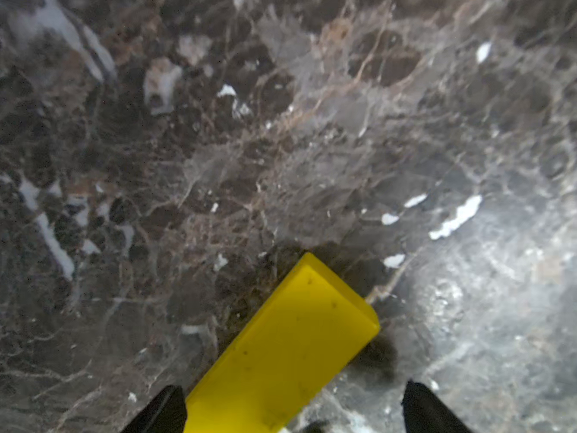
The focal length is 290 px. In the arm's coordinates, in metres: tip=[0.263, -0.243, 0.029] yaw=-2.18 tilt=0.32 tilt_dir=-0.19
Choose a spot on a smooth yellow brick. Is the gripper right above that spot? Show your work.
Smooth yellow brick: pixel (276, 370)
Where the gripper would land: (289, 396)
Offset right in the image ≈ -0.004 m
Offset up in the image ≈ 0.009 m
Image right, in the arm's axes = (cos(yaw), sin(yaw)) = (cos(-2.18), sin(-2.18)) = (-0.572, -0.820)
Image up, in the arm's axes = (-sin(yaw), cos(yaw)) = (0.820, -0.572)
Move = offset right · image right + offset up · image up = -0.004 · (-0.572, -0.820) + 0.009 · (0.820, -0.572) = (0.010, -0.002) m
New position = tip + move = (0.263, -0.243) + (0.010, -0.002) = (0.273, -0.245) m
Length of the move = √(0.010² + (-0.002)²) = 0.010 m
Lined up (within 0.02 m)? 0.010 < 0.02, so yes
